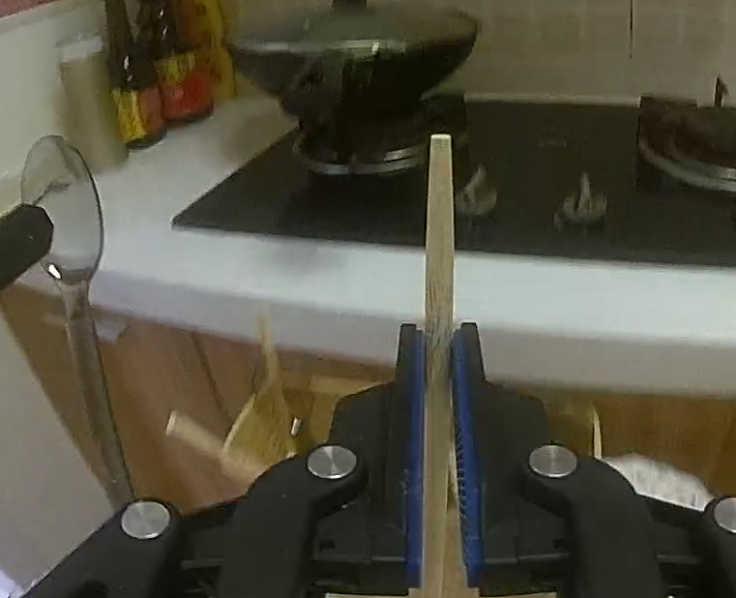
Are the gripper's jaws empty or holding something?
The jaws are closed around a pale wooden stick.
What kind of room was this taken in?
It was taken in a kitchen.
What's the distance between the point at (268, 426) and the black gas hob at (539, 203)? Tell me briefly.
approx 33.8 centimetres
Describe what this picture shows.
A black gripper with blue pads holds a pale wooden piece in front of a white counter with a black hob, a dark lidded pan and some bottles.
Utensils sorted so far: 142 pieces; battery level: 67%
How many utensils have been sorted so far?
So far, 142 pieces have been sorted.
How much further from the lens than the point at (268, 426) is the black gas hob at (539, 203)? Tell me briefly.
About 19.8 centimetres.
